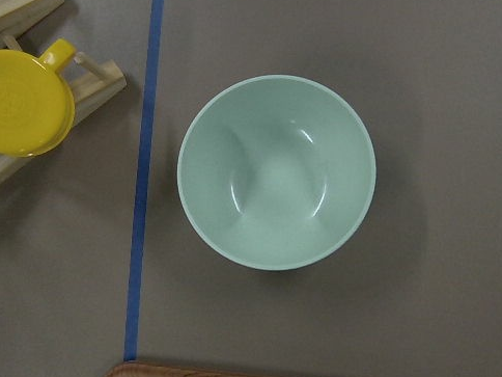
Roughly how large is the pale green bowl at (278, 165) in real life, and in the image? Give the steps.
True size ≈ 13.2 cm
Edge pixels: (206, 242), (346, 102)
Size in the image = sqrt((346 - 206)^2 + (242 - 102)^2) = 198 px
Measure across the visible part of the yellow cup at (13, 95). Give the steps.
True size ≈ 6.5 cm
Edge pixels: (13, 51), (13, 155)
Size in the image = 155 - 51 = 104 px
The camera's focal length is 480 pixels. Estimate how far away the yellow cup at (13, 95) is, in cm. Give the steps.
Distance from the camera = focal length * true size / size in the image = 480 * 6.5 / 104 = 30.0 cm
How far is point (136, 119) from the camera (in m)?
0.400
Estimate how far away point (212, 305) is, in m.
0.372
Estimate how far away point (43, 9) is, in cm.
41.6
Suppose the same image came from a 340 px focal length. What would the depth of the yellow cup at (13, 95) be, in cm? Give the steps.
Distance from the camera = focal length * true size / size in the image = 340 * 6.5 / 104 = 21.2 cm
